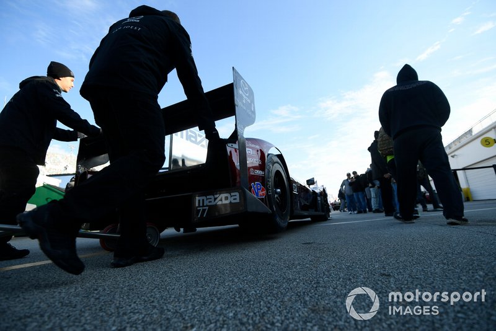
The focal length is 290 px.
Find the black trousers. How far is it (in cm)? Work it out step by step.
Pixel: (125, 165)
Edge pixels: (114, 255), (131, 92)
Size in the image = sqrt((131 - 114)^2 + (255 - 92)^2) = 164 px
True size: about 90.0 cm
Distance = focal length * true size / size in the image = 290 * 90.0 / 164 = 159.1 cm
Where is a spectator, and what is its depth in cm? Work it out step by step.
Pixel: (420, 142)
Edge pixels: (403, 66), (449, 224)
Size in the image = sqrt((449 - 403)^2 + (224 - 66)^2) = 165 px
True size: about 161.6 cm
Distance = focal length * true size / size in the image = 290 * 161.6 / 165 = 284.0 cm
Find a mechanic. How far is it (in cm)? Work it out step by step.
Pixel: (125, 136)
Edge pixels: (77, 273), (168, 11)
Size in the image = sqrt((168 - 77)^2 + (273 - 11)^2) = 277 px
True size: about 154.5 cm
Distance = focal length * true size / size in the image = 290 * 154.5 / 277 = 161.8 cm
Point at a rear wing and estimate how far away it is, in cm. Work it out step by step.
Pixel: (186, 119)
Edge pixels: (77, 155), (253, 103)
Size in the image = sqrt((253 - 77)^2 + (155 - 103)^2) = 184 px
True size: about 175.0 cm
Distance = focal length * true size / size in the image = 290 * 175.0 / 184 = 275.8 cm
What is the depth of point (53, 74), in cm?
243.1
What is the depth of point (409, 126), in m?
2.81
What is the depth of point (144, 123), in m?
1.61
